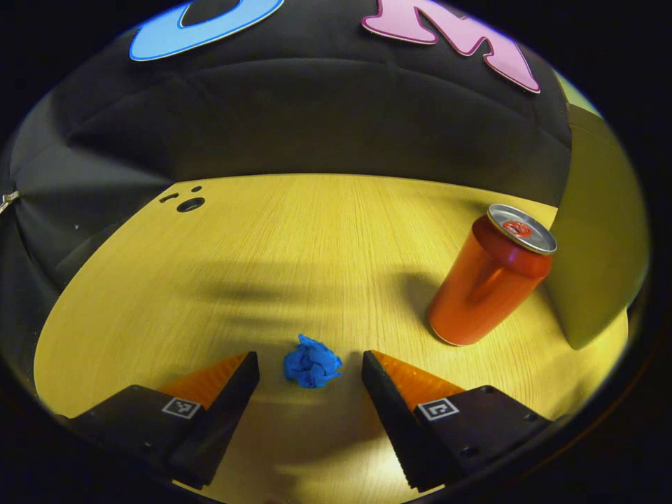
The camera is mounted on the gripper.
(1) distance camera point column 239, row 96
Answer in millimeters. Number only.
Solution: 239
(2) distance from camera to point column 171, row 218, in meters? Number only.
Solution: 0.291
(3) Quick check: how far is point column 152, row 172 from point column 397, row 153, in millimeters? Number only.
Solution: 488
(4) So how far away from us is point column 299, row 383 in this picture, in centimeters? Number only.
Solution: 12.3
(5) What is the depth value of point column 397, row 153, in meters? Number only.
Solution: 0.343
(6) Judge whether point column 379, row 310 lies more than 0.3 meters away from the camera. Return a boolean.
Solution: false
